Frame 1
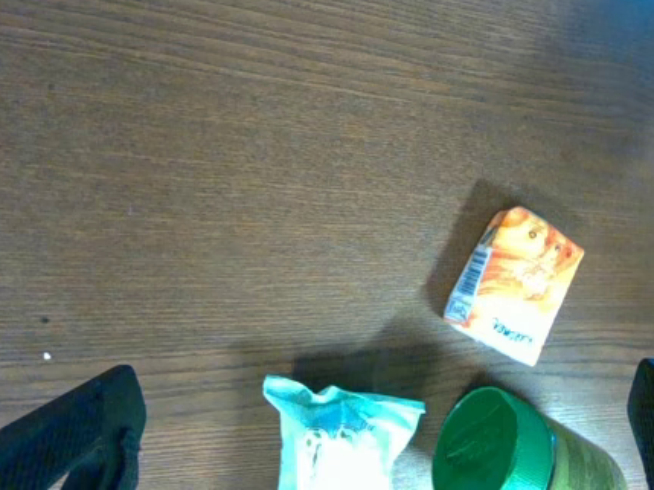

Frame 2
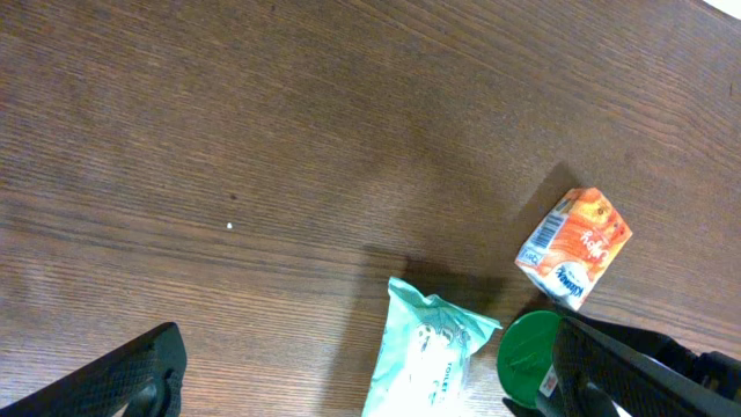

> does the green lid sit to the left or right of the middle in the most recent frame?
right
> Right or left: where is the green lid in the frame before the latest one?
right
